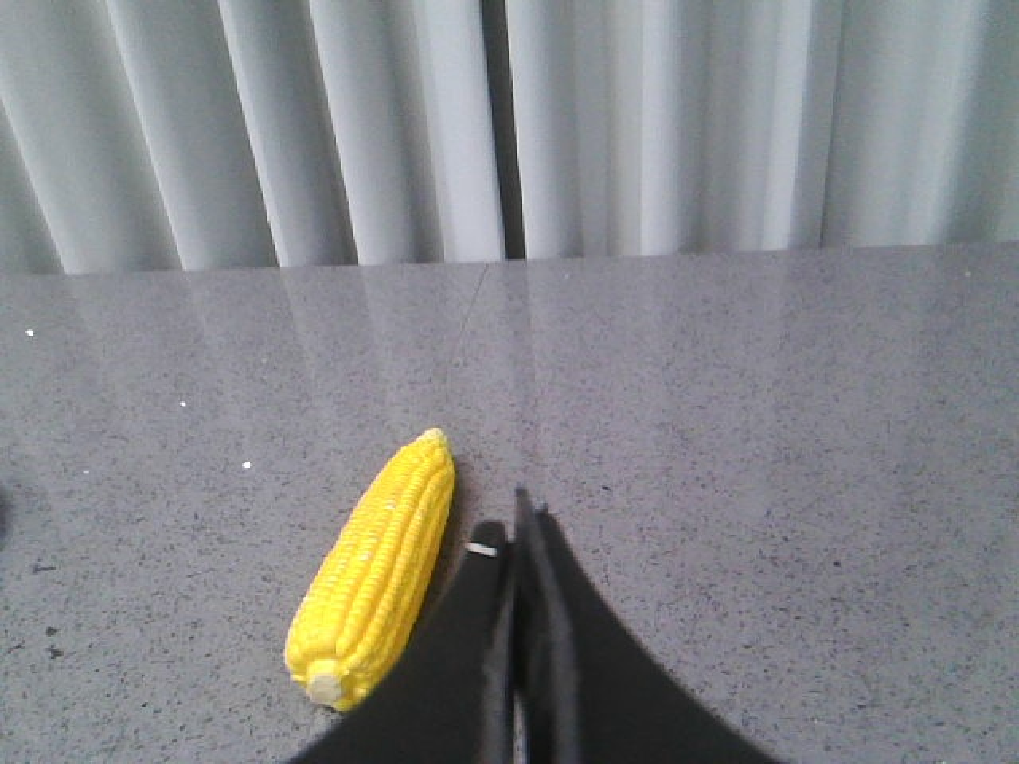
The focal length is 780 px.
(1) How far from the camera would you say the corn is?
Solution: approximately 12.8 inches
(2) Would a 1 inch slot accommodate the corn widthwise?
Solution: no
